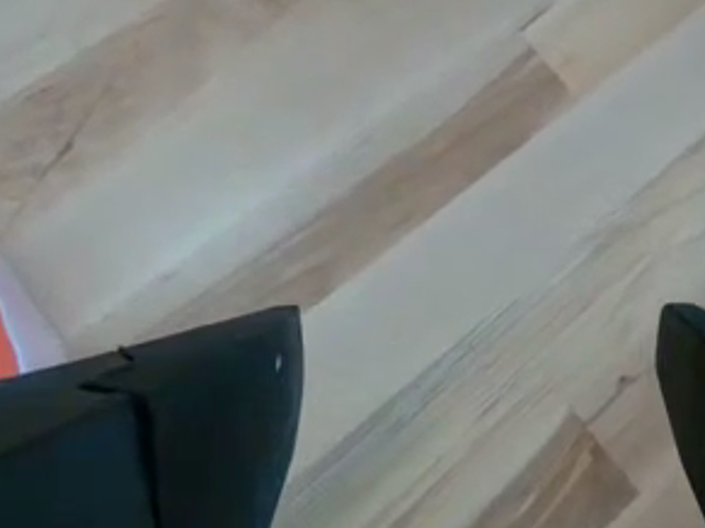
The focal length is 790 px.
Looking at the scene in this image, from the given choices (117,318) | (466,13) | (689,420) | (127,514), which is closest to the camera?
(127,514)

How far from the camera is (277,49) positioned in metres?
0.310

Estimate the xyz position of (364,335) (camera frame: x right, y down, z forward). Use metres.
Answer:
(0.005, 0.026, 0.296)

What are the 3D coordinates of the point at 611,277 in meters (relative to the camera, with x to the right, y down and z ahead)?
(0.104, 0.005, 0.307)

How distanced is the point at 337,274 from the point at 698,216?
151 millimetres

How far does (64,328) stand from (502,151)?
177mm

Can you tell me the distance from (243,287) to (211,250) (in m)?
0.018

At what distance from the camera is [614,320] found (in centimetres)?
30.4

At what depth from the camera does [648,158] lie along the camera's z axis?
31.6cm

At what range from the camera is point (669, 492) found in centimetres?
29.6

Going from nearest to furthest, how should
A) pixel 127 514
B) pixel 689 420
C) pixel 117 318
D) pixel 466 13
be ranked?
pixel 127 514 < pixel 689 420 < pixel 117 318 < pixel 466 13

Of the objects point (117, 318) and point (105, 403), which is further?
point (117, 318)

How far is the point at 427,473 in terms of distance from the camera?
0.291m

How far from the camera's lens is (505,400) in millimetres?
297

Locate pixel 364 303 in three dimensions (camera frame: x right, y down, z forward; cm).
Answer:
(0.5, 1.5, 29.8)

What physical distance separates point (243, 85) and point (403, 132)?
0.065 meters

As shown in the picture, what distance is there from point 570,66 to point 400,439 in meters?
0.166

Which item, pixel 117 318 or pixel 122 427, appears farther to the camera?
pixel 117 318

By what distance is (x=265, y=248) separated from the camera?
29.8cm

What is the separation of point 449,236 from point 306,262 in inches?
2.21

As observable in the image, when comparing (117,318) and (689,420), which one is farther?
(117,318)

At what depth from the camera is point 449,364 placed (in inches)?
11.70

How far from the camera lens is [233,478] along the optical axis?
8.0 centimetres
